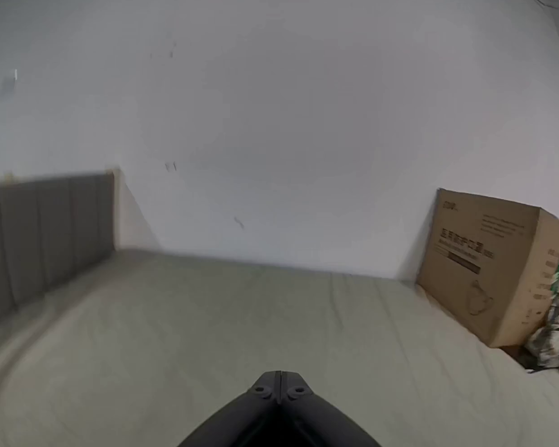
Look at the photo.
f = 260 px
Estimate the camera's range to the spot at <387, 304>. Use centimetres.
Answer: 85.7 cm
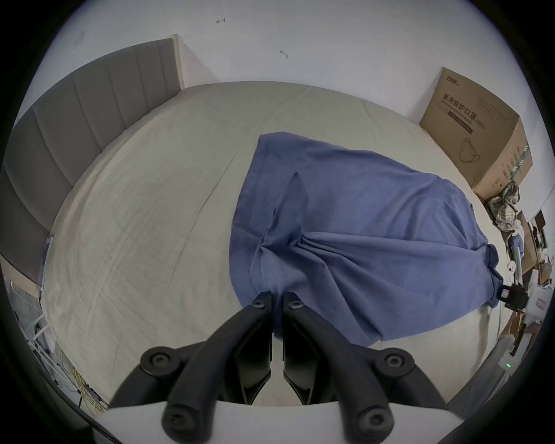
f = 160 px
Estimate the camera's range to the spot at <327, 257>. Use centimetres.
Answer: 16.6 cm
